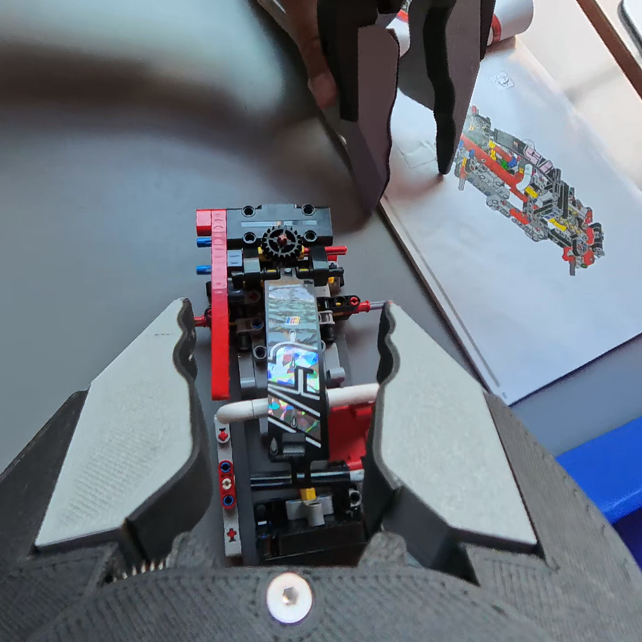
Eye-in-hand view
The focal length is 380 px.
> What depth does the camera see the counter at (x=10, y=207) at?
22.3 centimeters
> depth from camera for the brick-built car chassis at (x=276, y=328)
16.4 centimeters
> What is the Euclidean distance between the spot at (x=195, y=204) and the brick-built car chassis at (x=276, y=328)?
13.3 centimeters
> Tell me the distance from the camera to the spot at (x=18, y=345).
19.9 centimeters
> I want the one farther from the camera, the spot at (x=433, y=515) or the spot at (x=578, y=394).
The spot at (x=578, y=394)
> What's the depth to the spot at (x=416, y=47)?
25.0 centimeters
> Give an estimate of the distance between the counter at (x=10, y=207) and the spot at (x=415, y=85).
27.4 centimeters
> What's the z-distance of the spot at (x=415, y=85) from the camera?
26.6 centimeters
